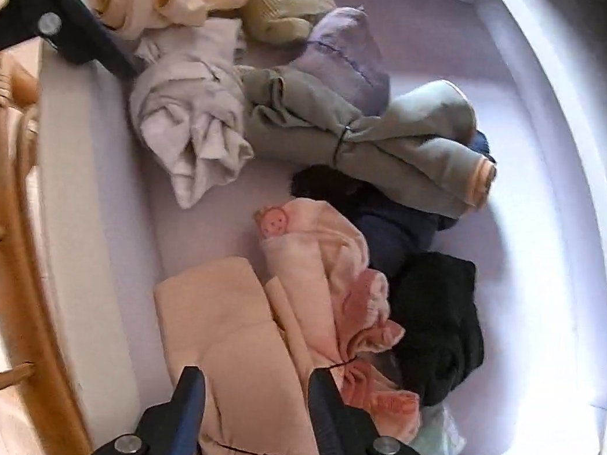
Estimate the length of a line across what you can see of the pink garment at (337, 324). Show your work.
Actual size ~ 4.8 cm
Endpoints: (305, 340), (387, 300)
Size in pixels = sqrt((387 - 305)**2 + (340 - 300)**2) = 91 px
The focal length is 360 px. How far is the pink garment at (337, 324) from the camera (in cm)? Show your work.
Distance = focal length * actual size / size in pixels = 360 * 4.8 / 91 = 19.0 cm
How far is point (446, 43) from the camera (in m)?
0.252
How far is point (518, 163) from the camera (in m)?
0.254
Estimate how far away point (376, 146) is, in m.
0.187
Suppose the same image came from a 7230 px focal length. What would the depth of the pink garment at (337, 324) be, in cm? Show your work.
Distance = focal length * actual size / size in pixels = 7230 * 4.8 / 91 = 381.4 cm
